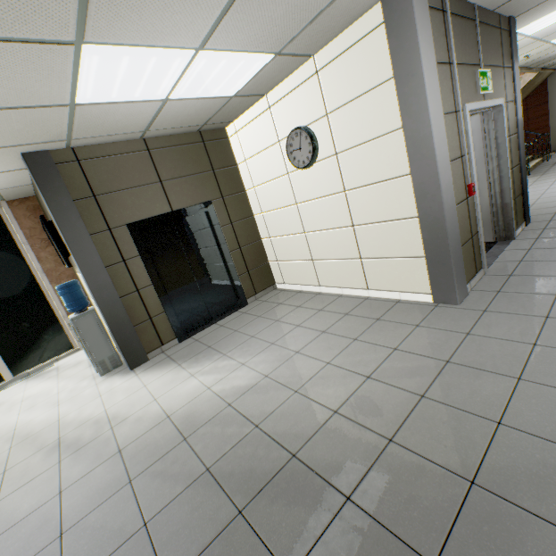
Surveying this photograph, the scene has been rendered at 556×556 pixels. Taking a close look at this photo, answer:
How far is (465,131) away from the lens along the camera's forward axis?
3461mm

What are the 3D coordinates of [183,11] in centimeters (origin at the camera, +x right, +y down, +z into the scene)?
(-70, -197, 208)

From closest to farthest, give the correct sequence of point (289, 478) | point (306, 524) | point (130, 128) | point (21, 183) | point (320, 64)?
1. point (306, 524)
2. point (289, 478)
3. point (320, 64)
4. point (130, 128)
5. point (21, 183)

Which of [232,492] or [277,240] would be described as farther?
[277,240]

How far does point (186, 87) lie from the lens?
3.24 metres

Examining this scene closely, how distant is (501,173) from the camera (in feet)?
14.9

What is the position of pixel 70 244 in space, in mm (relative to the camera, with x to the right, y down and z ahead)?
(-2860, -460, 3910)

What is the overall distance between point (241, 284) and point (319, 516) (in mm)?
4251

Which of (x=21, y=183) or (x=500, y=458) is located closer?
(x=500, y=458)

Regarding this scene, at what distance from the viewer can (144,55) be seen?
2.45 metres

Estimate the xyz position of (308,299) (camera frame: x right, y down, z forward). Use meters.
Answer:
(0.53, 0.37, 5.02)

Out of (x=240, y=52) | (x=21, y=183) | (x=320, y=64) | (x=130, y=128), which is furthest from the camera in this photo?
(x=21, y=183)

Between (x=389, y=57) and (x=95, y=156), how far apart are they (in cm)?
398

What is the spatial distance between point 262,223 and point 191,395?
3.47 meters

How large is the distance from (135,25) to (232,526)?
351 centimetres

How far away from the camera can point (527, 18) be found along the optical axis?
467cm

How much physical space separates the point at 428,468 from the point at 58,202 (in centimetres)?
491

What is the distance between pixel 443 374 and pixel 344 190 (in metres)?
2.58

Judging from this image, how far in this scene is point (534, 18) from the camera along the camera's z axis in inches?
188

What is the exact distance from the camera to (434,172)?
3.03 m

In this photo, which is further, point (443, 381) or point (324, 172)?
point (324, 172)

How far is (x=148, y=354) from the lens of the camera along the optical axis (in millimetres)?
4594

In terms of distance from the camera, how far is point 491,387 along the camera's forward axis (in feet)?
7.22
